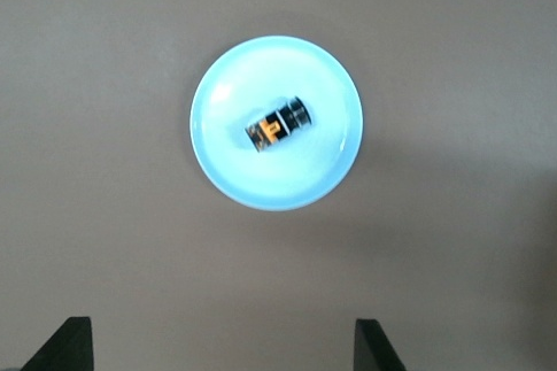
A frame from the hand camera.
> width of the light blue plate (cm)? Digits only.
19
> Estimate depth: the light blue plate. [cm] Digits only.
50
> Need depth of the orange switch from the camera. [cm] Digits only.
46
